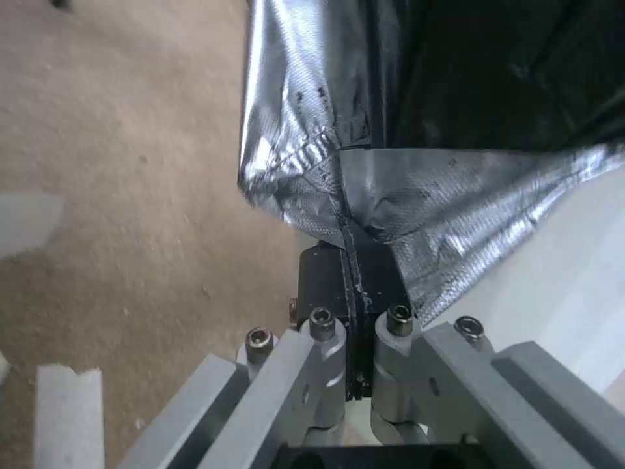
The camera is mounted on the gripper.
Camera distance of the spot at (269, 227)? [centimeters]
approx. 59 cm

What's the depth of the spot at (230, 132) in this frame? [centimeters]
approx. 70 cm

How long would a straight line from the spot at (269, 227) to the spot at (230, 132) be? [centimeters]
approx. 21 cm

